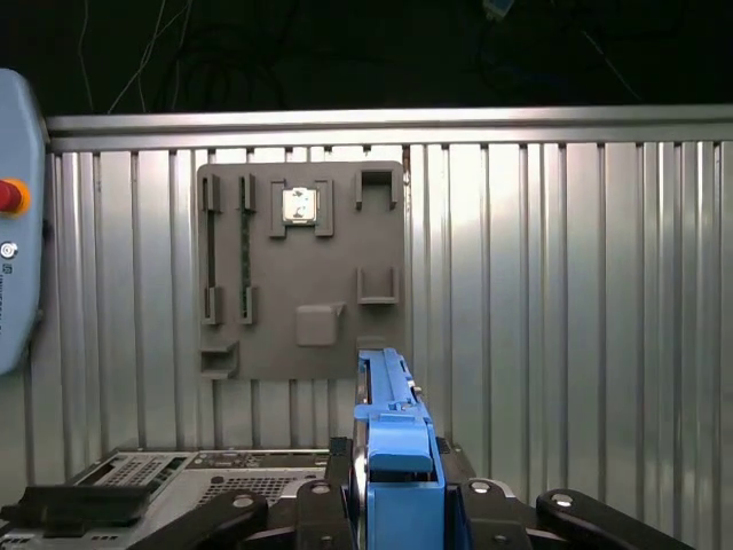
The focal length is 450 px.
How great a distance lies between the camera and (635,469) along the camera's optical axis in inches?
18.34

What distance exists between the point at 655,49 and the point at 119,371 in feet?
5.073

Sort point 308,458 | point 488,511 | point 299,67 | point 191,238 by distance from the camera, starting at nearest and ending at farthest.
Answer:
1. point 488,511
2. point 308,458
3. point 191,238
4. point 299,67

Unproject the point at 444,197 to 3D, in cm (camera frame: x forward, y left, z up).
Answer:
(46.3, -8.0, 8.5)

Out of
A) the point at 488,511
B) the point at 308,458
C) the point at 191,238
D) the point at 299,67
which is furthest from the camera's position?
the point at 299,67

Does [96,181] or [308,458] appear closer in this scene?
[308,458]

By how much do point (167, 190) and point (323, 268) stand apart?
0.180 metres

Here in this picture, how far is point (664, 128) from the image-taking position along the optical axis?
0.459 metres

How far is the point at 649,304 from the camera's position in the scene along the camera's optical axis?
0.463m

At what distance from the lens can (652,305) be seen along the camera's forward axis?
0.463 metres

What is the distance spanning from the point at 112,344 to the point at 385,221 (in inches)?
12.15

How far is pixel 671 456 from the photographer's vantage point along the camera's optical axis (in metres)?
0.465

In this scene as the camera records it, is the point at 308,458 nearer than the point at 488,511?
No

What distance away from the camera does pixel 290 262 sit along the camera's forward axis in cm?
45.4

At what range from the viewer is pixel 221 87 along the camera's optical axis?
1.286 meters

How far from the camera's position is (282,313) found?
456 mm

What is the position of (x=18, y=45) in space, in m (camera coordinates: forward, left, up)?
(1.305, 1.011, 0.685)

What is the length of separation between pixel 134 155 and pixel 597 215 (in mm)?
482

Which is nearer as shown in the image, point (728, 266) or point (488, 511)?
point (488, 511)

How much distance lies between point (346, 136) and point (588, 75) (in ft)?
3.727

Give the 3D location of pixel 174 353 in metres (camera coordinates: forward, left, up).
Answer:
(0.467, 0.198, -0.075)

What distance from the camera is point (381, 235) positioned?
456 millimetres

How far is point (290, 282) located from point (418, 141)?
193 mm
